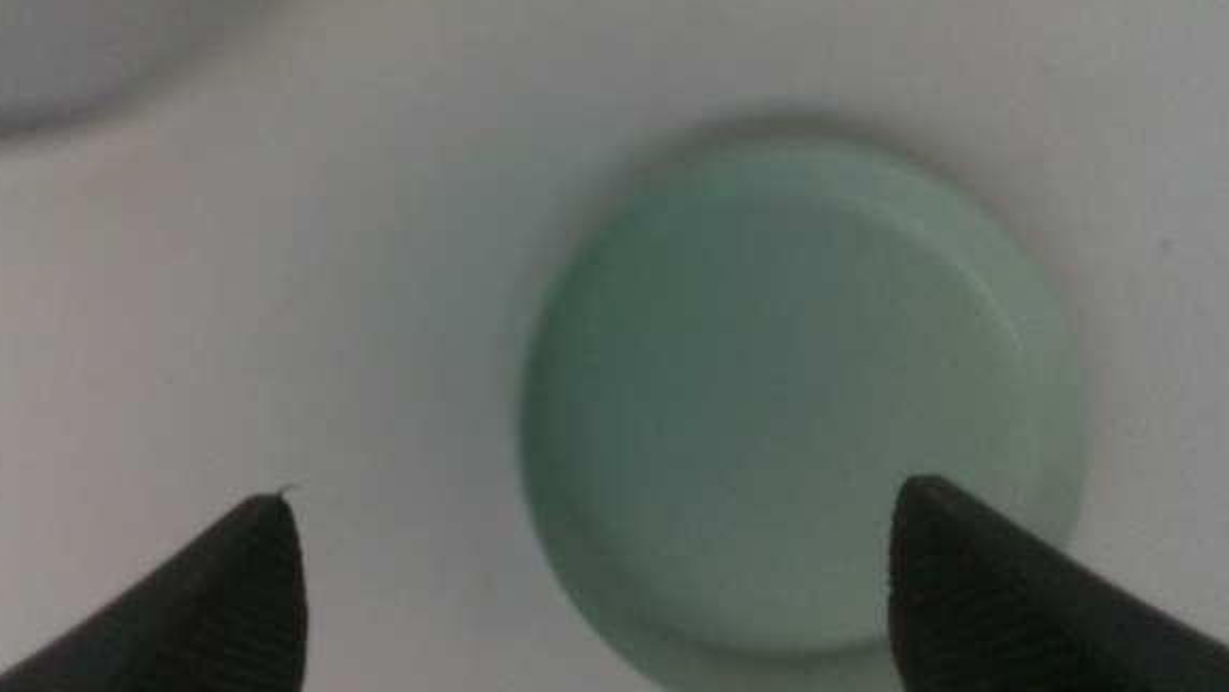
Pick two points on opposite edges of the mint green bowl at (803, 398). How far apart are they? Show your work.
True size ≈ 18.8 cm
Edges: (569, 596), (1002, 229)
Size in the image = √((1002 - 569)² + (596 - 229)²) = 568 px
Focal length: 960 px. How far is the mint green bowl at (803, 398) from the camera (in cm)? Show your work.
Distance from the camera = focal length × true size / size in the image = 960 × 18.8 / 568 = 31.8 cm
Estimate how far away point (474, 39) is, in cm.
32.8
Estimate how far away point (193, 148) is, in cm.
31.2
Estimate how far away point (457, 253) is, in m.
0.32
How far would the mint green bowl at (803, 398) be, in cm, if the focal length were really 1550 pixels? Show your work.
Distance from the camera = focal length × true size / size in the image = 1550 × 18.8 / 568 = 51.3 cm
